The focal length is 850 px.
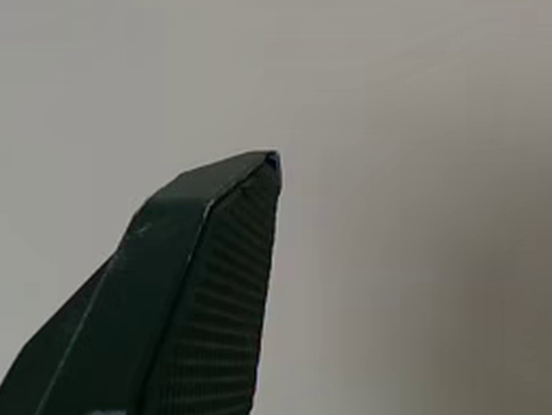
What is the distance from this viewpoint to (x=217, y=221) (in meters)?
0.080

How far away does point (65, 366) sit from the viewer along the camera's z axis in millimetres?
68

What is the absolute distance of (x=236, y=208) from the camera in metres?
0.086

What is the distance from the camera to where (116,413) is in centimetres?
6.4

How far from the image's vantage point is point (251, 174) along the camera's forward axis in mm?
94

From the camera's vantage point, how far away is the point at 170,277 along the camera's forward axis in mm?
72

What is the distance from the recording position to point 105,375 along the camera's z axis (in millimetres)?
66
